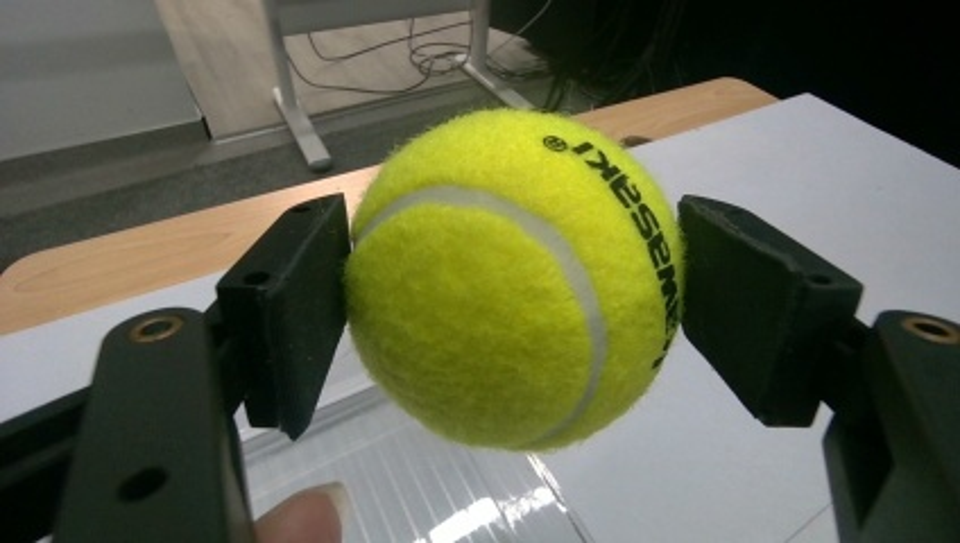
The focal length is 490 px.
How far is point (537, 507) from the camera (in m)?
0.23
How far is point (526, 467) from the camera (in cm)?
24.2
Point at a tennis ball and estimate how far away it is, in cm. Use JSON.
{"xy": [515, 270], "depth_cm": 8.2}
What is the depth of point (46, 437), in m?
0.07
